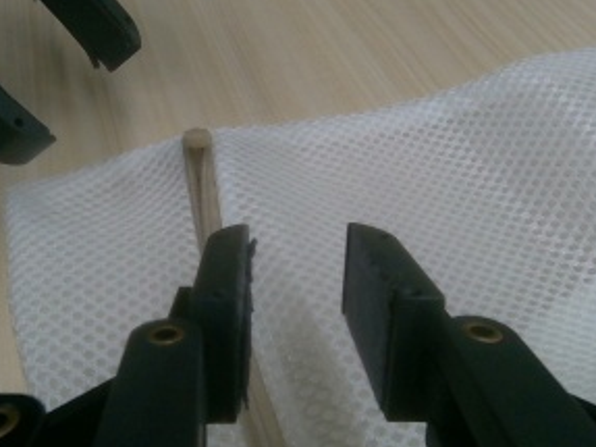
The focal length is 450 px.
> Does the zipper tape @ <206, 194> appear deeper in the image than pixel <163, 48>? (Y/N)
N
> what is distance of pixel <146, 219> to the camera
169 millimetres
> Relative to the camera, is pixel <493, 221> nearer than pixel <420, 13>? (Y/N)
Y
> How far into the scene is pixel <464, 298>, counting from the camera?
164 millimetres
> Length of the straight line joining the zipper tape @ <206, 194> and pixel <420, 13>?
149 millimetres
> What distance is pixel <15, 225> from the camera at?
164 millimetres
